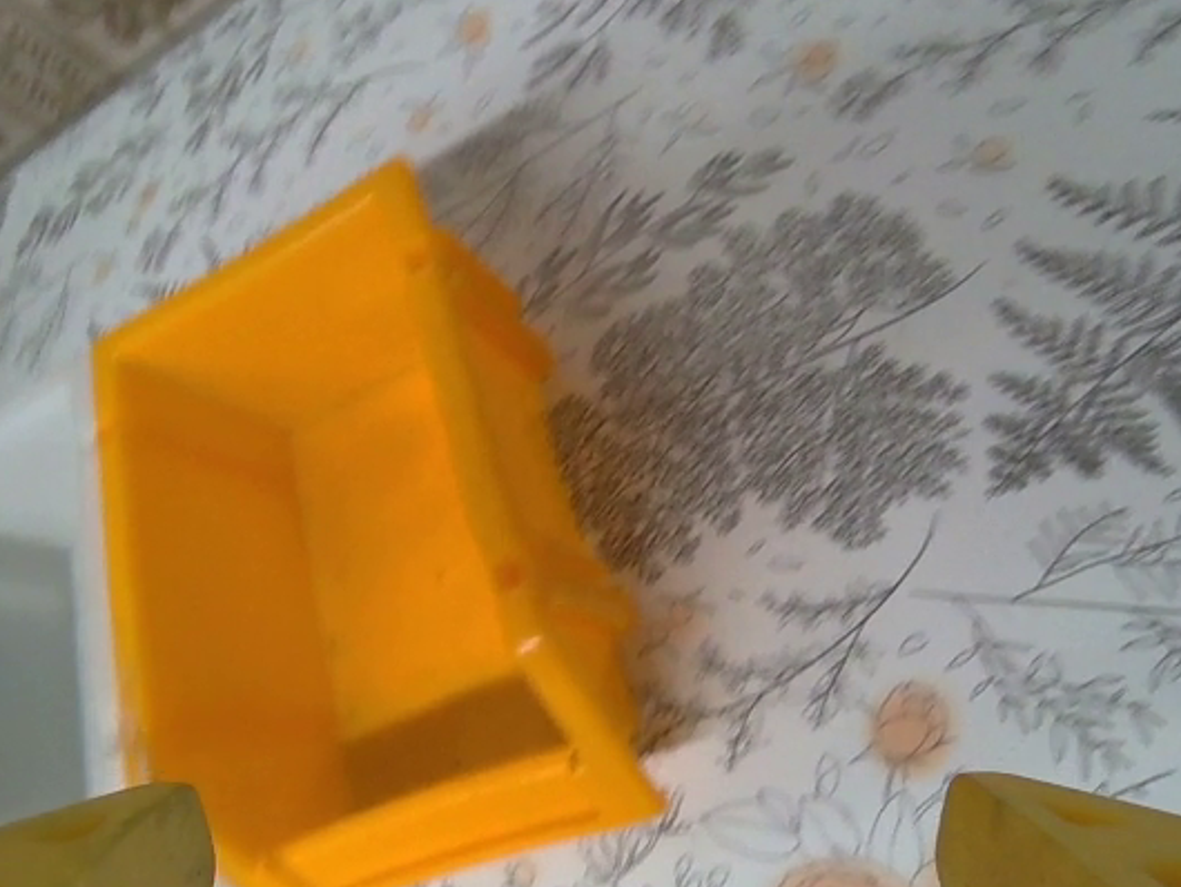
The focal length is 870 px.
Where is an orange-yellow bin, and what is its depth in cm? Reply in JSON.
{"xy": [371, 620], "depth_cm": 29.2}
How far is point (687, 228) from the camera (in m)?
0.282
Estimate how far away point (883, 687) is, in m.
0.225
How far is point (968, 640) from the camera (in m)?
0.219
